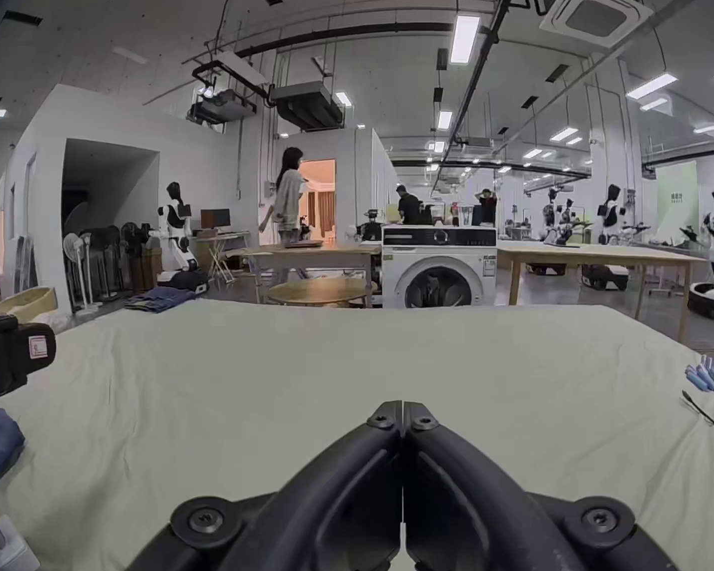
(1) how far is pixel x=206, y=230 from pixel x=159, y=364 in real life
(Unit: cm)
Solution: About 503.5 centimeters apart.
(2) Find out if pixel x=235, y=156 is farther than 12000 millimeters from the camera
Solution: no
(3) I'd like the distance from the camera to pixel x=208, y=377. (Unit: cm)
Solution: Around 53.0 centimeters.
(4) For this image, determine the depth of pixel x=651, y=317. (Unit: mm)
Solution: Maybe 1858 millimeters.
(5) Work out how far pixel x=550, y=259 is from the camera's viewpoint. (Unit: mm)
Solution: Its depth is about 1211 millimeters.
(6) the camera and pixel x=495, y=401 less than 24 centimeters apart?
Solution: no
